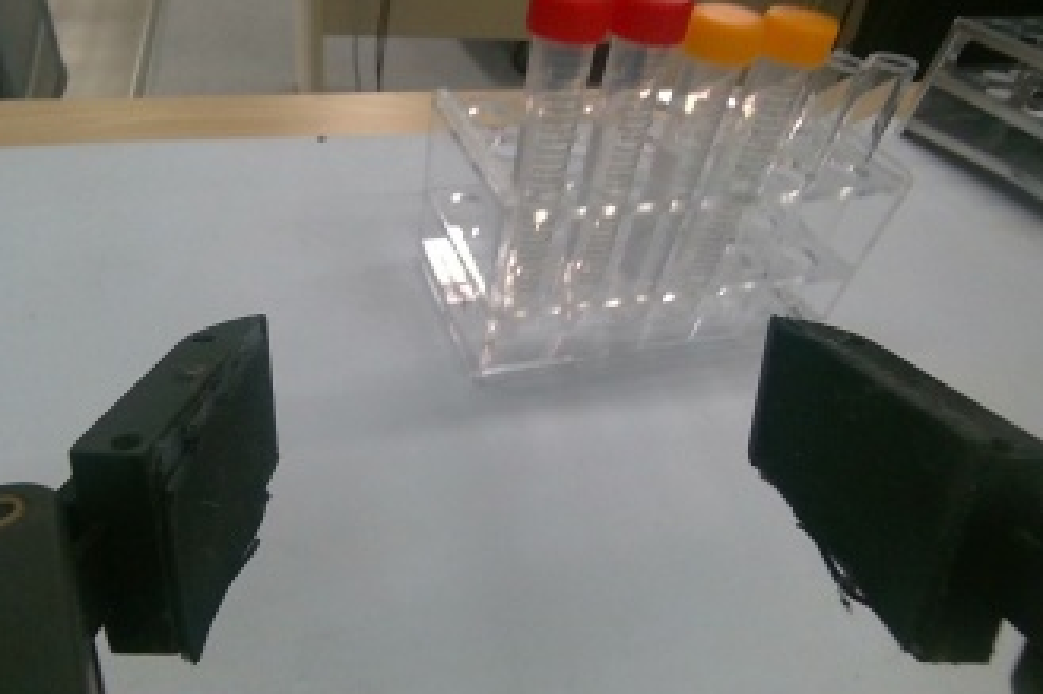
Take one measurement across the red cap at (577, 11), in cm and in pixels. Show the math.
Physical span ≈ 2.1 cm
Opposite edges: (529, 3), (607, 16)
Span in the image = √((607 - 529)² + (16 - 3)²) = 79 px
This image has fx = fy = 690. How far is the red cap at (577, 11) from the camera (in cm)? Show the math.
Distance from the camera = focal length × physical span / span in the image = 690 × 2.1 / 79 = 18.3 cm
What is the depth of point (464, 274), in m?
0.251
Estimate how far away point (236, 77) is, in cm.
203.9
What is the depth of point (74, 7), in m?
2.331
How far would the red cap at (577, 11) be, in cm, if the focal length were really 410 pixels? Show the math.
Distance from the camera = focal length × physical span / span in the image = 410 × 2.1 / 79 = 10.9 cm
